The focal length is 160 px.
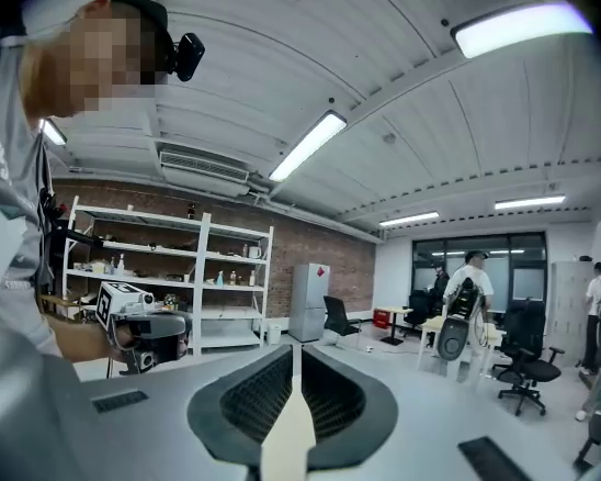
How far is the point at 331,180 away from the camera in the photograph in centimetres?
303.3

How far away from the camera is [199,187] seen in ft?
8.836

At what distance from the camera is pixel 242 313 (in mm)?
2458

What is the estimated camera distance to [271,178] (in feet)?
7.530

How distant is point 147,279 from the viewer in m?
1.681

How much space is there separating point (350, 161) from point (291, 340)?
11.261ft

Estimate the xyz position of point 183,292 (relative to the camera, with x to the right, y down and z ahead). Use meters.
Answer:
(-1.953, 0.827, 2.329)

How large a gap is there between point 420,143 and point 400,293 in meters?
4.398

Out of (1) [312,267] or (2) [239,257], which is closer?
(2) [239,257]

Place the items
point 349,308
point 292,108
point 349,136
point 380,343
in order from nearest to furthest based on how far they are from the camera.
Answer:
point 292,108 < point 349,136 < point 380,343 < point 349,308

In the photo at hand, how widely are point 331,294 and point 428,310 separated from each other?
2724 mm

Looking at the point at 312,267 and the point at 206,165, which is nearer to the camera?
the point at 206,165

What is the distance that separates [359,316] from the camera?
4.988 meters

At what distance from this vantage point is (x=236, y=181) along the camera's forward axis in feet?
8.727

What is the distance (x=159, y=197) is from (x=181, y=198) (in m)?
0.422

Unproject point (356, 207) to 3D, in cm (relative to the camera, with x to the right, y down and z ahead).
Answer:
(137.3, -83.0, 400.9)

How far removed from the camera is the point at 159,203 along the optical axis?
2.507 m

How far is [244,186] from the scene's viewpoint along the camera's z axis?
276.4 centimetres

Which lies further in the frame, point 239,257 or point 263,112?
point 239,257

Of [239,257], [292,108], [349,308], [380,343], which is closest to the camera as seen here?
[292,108]

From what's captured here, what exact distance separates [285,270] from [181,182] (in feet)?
8.965

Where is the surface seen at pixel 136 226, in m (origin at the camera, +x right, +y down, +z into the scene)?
(-2.855, -0.345, 2.197)

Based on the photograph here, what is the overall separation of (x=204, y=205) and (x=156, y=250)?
1.411 meters
